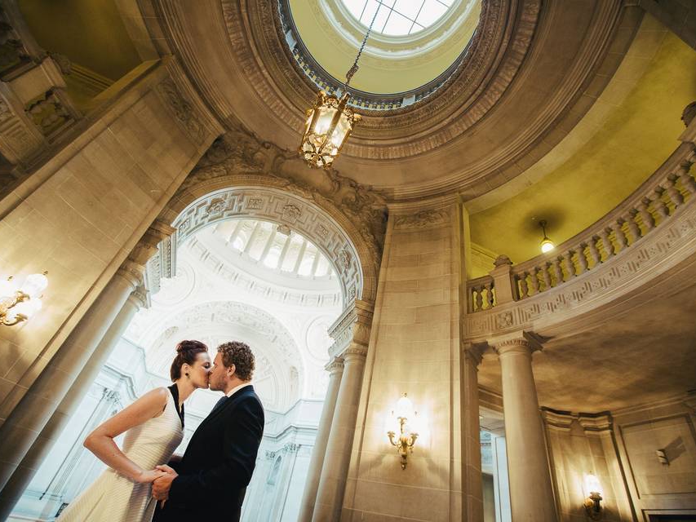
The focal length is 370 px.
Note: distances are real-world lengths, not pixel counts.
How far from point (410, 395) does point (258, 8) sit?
814 cm

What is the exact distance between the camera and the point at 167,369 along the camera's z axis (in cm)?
1753

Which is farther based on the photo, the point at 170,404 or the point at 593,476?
the point at 593,476

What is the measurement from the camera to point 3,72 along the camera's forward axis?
4.87m

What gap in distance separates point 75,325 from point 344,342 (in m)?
4.73

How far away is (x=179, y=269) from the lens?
15.8 m

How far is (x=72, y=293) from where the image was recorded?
531cm

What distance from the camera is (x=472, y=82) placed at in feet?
26.6

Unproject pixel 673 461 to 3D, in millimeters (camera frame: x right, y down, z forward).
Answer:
(5892, 3623, 6621)

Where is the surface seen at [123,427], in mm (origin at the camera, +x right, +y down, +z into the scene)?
(-1249, 930, 2101)

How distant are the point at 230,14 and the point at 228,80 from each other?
1243 millimetres

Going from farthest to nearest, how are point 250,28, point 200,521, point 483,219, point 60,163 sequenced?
point 483,219
point 250,28
point 60,163
point 200,521

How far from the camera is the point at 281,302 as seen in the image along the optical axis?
17768 millimetres

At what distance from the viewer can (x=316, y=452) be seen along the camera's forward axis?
7.22 meters

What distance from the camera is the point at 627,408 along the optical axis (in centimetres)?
751

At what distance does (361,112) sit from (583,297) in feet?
22.1

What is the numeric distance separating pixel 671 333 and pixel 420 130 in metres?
6.38

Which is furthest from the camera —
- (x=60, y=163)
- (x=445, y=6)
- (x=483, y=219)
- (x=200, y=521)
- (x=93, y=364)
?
(x=445, y=6)

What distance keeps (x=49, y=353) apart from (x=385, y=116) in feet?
27.1

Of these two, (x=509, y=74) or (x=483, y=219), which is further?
(x=483, y=219)

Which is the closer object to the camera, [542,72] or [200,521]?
[200,521]

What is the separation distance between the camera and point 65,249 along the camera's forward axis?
5324 millimetres

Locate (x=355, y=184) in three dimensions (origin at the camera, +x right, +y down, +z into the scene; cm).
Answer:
(20, -196, 954)
